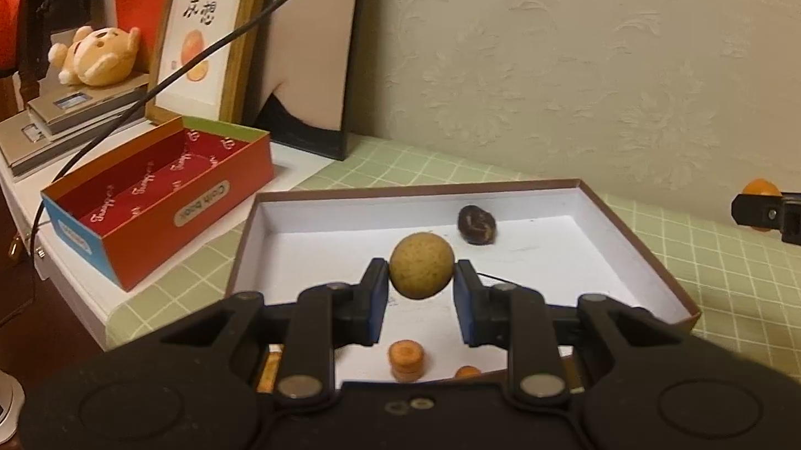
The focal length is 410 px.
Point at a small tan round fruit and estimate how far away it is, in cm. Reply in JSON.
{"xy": [422, 260], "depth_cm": 14.7}
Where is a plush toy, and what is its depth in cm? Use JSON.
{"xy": [99, 58], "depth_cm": 56.8}
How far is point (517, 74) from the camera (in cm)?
49.7
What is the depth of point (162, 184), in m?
0.45
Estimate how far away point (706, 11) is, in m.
0.36
